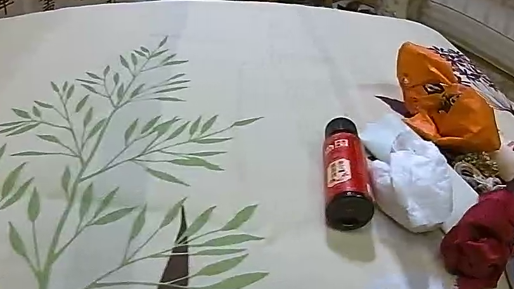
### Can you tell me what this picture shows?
A pale cloth with a leafy print is spread out, with a small bottle and several crumpled, colourful bundles on its right side.

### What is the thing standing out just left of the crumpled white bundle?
A red bottle with black ends

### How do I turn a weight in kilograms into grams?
Multiply the number of kilograms by 1,000 to get grams.

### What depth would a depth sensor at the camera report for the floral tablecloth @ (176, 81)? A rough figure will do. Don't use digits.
twenty-seven centimetres

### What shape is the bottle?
It is roughly a cylinder.

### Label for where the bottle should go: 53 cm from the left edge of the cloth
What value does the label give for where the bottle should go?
53 cm

